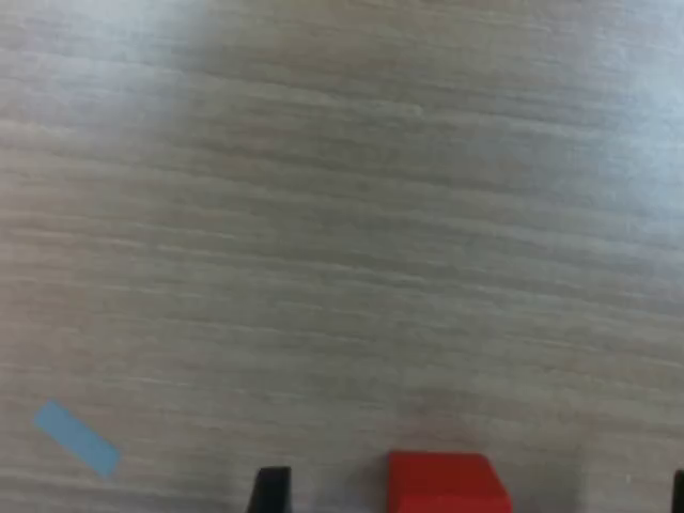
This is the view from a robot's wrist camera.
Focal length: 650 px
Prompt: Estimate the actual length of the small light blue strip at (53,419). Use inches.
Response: ~0.9 in

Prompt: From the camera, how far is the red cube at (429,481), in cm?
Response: ~15.2 cm

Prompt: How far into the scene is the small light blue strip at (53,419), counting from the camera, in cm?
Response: ~16.4 cm

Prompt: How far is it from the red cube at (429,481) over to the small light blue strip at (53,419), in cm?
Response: ~9.3 cm

